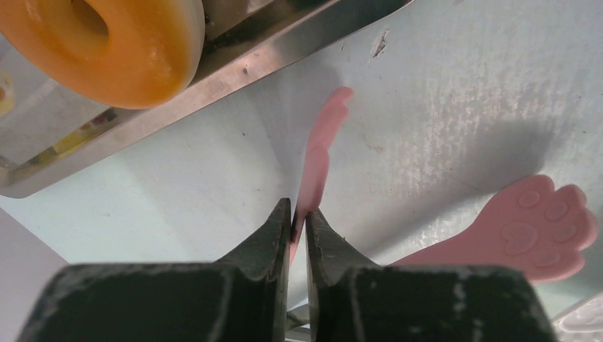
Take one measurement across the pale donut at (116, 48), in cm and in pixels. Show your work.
Actual size ≈ 6.0 cm
Edge pixels: (23, 54), (200, 54)
Apparent size = 200 - 23 = 177 px
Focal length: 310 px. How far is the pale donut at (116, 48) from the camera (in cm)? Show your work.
Distance from the camera = focal length · actual size / apparent size = 310 · 6.0 / 177 = 10.5 cm
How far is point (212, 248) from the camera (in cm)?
23.2
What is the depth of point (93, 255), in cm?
30.3
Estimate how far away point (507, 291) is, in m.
0.033
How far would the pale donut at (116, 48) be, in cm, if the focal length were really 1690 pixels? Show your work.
Distance from the camera = focal length · actual size / apparent size = 1690 · 6.0 / 177 = 57.3 cm
